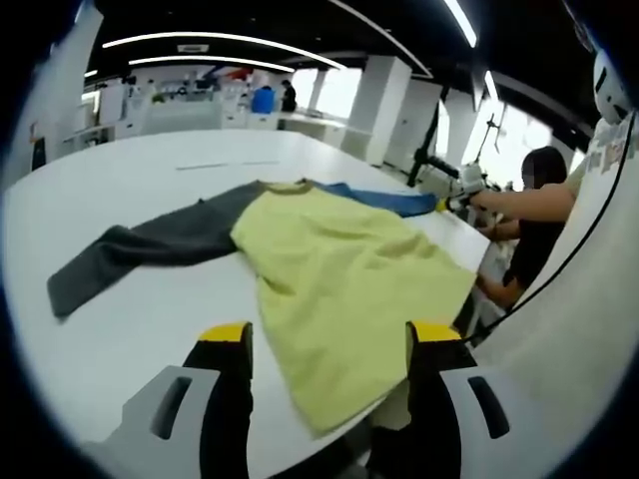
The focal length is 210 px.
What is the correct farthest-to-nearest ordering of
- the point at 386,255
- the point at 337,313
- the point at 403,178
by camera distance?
the point at 403,178, the point at 386,255, the point at 337,313

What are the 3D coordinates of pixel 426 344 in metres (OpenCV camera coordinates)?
(0.046, 0.050, 0.081)

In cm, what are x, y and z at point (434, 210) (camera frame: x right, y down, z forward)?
(33.3, -8.2, 59.7)

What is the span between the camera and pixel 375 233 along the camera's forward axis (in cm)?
35.7

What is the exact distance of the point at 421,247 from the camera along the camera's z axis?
1.164 ft

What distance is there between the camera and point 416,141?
4.173 m

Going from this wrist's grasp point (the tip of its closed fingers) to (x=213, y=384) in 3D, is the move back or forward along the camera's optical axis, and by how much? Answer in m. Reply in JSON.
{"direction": "back", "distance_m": 0.072}

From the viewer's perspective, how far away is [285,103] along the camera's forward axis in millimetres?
4026

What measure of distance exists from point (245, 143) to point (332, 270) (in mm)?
685

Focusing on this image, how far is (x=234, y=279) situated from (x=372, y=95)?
4.525 meters

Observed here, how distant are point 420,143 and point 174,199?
4.919 metres

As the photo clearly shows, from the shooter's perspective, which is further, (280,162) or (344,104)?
(344,104)

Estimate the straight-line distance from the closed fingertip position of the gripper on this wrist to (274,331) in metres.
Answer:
0.081

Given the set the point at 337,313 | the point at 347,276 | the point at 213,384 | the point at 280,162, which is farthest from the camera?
the point at 280,162

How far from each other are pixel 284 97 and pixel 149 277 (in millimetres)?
5096

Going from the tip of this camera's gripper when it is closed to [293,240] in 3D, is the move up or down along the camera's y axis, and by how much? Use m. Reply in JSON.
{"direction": "up", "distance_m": 0.044}

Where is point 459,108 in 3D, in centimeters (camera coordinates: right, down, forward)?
(279.3, -270.9, 322.7)

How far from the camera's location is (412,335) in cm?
9.1

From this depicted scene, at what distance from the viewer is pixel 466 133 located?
3.298 meters

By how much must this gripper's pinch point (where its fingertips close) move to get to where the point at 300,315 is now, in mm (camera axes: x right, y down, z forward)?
(-25, 27, 72)

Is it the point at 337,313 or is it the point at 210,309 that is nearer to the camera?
the point at 210,309

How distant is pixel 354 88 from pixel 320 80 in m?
1.318

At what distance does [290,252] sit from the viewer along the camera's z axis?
0.858 ft

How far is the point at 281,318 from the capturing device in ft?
0.620

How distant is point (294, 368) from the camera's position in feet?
0.504

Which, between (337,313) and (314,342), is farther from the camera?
(337,313)

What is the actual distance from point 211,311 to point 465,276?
402mm
